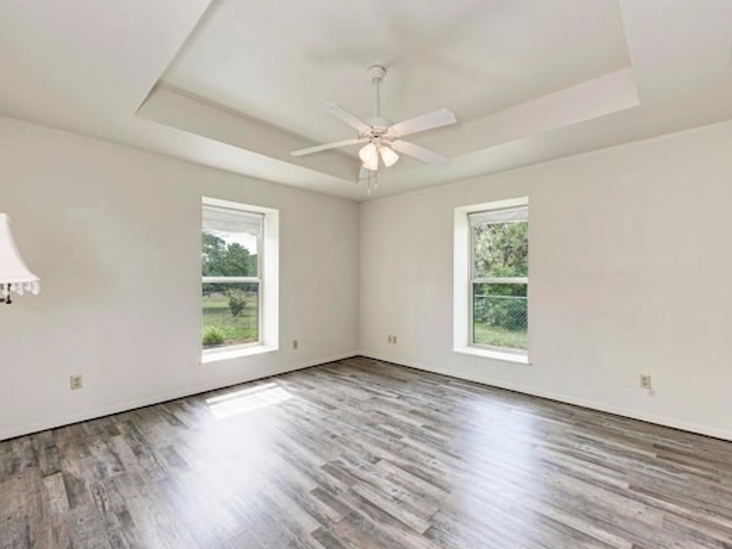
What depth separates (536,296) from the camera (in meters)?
3.77

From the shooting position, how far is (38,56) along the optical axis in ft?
7.17

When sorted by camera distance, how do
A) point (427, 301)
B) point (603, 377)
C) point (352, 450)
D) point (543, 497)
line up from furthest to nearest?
point (427, 301)
point (603, 377)
point (352, 450)
point (543, 497)

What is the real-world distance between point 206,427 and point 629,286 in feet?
12.5

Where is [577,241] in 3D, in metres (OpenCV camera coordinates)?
(2.06, -0.32, 3.50)

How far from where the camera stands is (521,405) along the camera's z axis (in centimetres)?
348

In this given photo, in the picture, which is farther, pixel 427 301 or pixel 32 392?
pixel 427 301

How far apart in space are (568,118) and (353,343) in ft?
13.1

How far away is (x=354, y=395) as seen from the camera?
3.82 meters

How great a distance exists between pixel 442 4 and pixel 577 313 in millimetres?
2871

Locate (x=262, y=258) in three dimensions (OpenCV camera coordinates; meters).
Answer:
(-1.30, -0.20, 4.80)

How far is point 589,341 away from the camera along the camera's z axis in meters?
3.40

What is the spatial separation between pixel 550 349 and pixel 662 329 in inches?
37.6

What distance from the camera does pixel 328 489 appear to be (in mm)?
2181

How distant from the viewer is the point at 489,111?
320 cm

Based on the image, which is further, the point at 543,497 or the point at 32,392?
the point at 32,392

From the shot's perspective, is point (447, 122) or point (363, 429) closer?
point (447, 122)

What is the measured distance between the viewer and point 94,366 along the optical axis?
3.30 m

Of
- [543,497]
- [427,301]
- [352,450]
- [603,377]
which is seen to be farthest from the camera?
[427,301]

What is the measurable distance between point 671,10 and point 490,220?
2.82 metres

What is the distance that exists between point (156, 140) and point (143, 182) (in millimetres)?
470

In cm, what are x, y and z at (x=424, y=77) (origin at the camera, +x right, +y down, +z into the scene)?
(44, -144, 271)

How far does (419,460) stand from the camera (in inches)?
98.4
